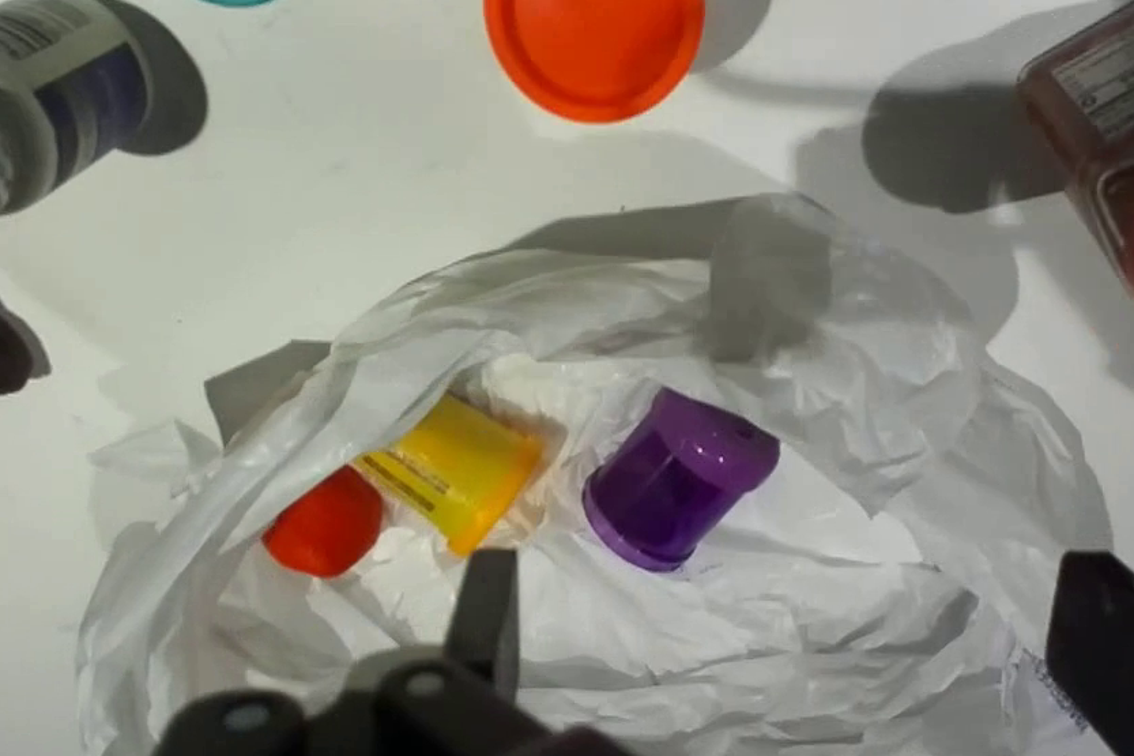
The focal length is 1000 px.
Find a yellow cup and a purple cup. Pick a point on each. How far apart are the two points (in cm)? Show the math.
Yellow cup: pixel (455, 469), depth ≈ 33.4 cm
Purple cup: pixel (684, 481), depth ≈ 32.9 cm
Offset across the image ≈ 7.6 cm
Depth offset = 33.4 - 32.9 = 0.5 cm
Straight-line distance = √(offset across the image² + depth offset²) = √(7.6² + 0.5²) = 7.6 cm
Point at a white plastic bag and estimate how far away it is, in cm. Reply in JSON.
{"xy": [937, 401], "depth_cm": 26.0}
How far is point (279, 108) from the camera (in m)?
0.308
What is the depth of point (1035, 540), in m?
0.302
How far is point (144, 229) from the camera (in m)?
0.340
